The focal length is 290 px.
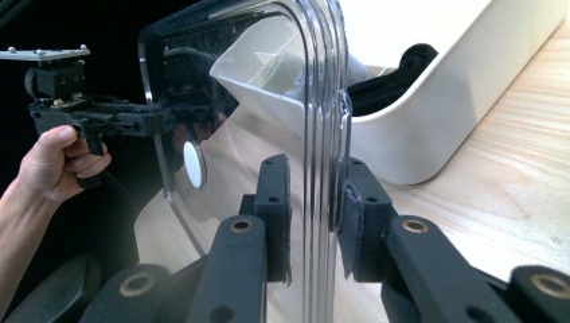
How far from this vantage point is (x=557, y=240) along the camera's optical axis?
13.4 centimetres

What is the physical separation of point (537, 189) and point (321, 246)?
0.442ft

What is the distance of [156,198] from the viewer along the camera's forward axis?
411 mm

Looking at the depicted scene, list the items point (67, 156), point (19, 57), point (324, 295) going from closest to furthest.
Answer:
point (324, 295) < point (19, 57) < point (67, 156)

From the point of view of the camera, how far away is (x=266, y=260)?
0.07 meters

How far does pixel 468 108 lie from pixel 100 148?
349 mm

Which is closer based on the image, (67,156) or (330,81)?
(330,81)

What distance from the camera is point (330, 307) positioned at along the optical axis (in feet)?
0.33

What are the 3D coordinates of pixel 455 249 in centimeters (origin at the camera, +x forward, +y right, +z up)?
(6.2, 3.7, -1.9)

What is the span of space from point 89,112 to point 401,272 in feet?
1.19

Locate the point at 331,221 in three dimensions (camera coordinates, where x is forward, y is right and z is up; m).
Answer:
(0.089, 0.015, -0.018)

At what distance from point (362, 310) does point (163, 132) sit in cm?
25.8

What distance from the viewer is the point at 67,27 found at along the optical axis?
86.0 centimetres

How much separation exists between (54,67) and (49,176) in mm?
121

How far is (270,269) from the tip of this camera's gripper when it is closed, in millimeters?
41

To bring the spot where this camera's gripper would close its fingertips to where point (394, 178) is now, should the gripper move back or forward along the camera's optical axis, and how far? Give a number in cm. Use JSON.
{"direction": "forward", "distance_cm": 7.7}

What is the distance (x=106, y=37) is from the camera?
0.91 meters

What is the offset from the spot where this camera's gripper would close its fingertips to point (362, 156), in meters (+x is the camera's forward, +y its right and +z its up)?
(0.078, 0.042, 0.011)

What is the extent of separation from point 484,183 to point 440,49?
0.13 m

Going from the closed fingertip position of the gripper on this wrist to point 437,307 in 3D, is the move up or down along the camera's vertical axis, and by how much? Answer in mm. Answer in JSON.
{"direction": "down", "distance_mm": 16}

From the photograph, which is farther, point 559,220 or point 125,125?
point 125,125

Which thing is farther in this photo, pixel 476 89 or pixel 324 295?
pixel 476 89

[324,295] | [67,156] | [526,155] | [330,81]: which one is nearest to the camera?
[330,81]

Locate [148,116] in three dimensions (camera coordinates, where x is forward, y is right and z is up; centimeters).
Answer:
(30.3, -14.1, 4.7)

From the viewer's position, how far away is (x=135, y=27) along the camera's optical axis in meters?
0.94

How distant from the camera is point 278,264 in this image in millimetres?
79

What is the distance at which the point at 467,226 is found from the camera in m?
0.16
